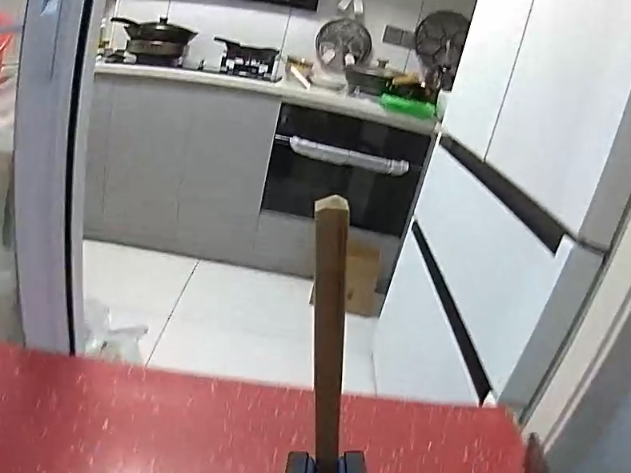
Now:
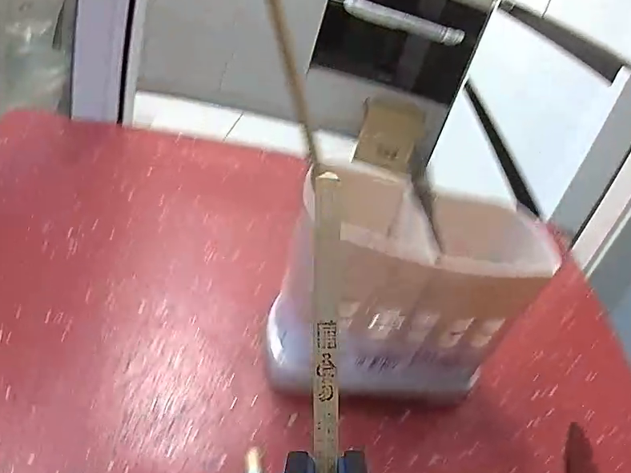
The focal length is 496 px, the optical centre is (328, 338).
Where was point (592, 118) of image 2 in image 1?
[538, 290]
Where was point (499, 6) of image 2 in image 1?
[441, 139]
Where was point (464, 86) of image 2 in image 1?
[413, 225]
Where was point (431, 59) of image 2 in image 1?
[378, 192]
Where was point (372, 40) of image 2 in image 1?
[319, 178]
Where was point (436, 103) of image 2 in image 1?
[388, 237]
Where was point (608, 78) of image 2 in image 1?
[551, 248]
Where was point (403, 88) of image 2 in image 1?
[353, 224]
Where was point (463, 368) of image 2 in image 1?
out of view
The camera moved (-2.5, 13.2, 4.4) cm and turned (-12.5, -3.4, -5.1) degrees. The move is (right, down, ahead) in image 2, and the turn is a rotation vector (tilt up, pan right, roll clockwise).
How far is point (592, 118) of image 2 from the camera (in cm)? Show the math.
In image 1: (538, 290)
Lens distortion: too large to triangulate
Depth by eye ≈ 58.8 cm
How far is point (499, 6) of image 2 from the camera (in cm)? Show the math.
In image 1: (441, 139)
Lens distortion: too large to triangulate
Depth by eye ≈ 111.0 cm
